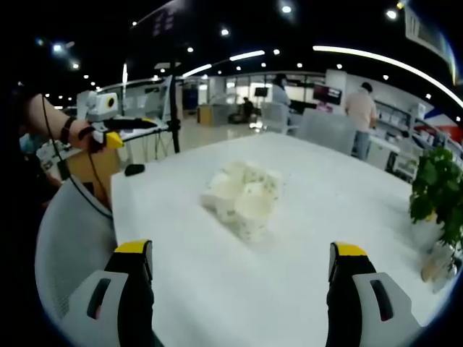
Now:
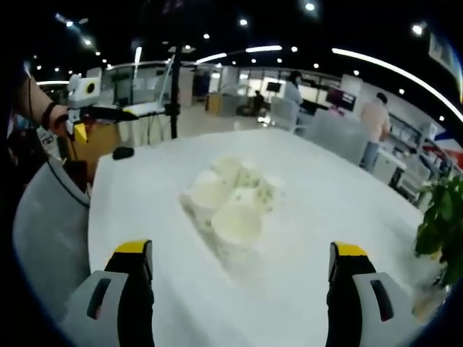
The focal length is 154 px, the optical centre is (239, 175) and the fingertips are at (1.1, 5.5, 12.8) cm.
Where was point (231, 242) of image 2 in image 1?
[252, 220]
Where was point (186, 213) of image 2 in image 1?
[207, 211]
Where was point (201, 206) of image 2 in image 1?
[223, 198]
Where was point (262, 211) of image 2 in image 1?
[270, 199]
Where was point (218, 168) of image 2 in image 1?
[228, 171]
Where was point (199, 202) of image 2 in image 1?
[221, 196]
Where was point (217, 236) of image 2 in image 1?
[241, 217]
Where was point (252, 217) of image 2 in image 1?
[265, 202]
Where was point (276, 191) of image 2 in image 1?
[279, 182]
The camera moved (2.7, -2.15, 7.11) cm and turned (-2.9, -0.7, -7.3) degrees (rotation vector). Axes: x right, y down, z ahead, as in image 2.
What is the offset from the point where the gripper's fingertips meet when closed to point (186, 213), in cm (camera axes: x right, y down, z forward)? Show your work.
Same point in image 1: (207, 211)
Lens distortion: too large to triangulate
Estimated depth ≈ 30.9 cm
Right of the camera ≈ -11.3 cm
Down from the camera ≈ 8.1 cm
Offset = (right, down, depth) - fingertips = (-11.3, 8.1, 30.9) - (1.1, 5.5, 12.8) = (-12.4, 2.6, 18.1) cm
Between the fingers? no
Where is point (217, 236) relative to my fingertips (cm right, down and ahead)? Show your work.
Same point in image 1: (241, 217)
Lens distortion: too large to triangulate
Estimated depth ≈ 19.1 cm
Right of the camera ≈ -2.9 cm
Down from the camera ≈ 8.0 cm
Offset = (right, down, depth) - fingertips = (-2.9, 8.0, 19.1) - (1.1, 5.5, 12.8) = (-4.0, 2.5, 6.3) cm
Between the fingers? no
